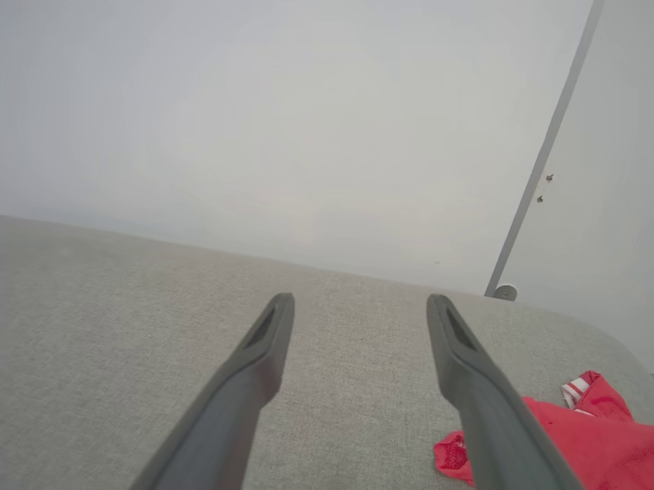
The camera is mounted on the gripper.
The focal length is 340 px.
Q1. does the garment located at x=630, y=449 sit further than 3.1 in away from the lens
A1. Yes.

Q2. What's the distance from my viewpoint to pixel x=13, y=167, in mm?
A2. ~672 mm.

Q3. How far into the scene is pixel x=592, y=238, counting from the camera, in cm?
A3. ~56.8 cm.

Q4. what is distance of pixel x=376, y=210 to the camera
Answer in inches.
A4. ~22.5 in.

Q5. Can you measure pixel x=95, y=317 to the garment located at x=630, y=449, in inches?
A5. ~16.9 in.

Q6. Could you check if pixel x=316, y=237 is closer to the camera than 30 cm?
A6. No.

